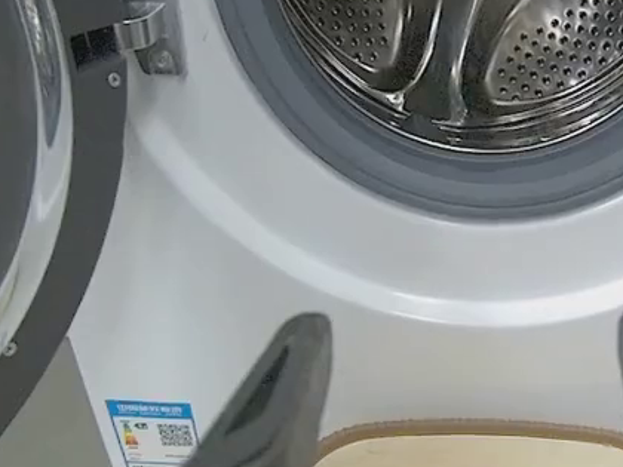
Let me know the depth of the spot at (555, 457). 535 millimeters
How far is the spot at (549, 224) from where the picture was taken? 488 millimeters
Would you say the spot at (64, 303) sits under 610 millimeters away from the camera? yes
What's the distance from my viewpoint to the spot at (236, 359)? 574 millimeters
How far from the camera would you say the spot at (376, 249) is? 525 millimeters
